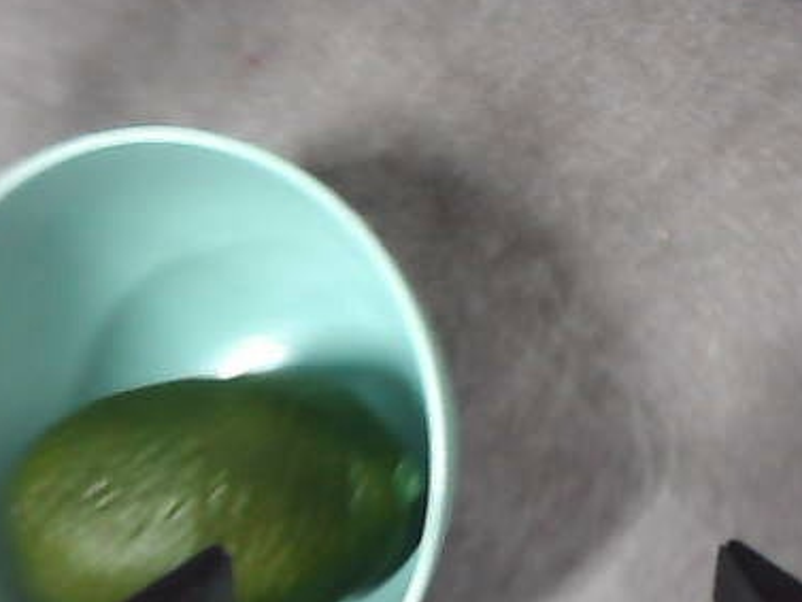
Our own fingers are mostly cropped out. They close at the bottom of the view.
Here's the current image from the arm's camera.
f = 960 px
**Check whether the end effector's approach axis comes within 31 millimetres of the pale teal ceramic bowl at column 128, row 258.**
No

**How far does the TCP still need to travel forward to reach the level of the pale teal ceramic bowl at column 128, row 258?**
4.0 inches

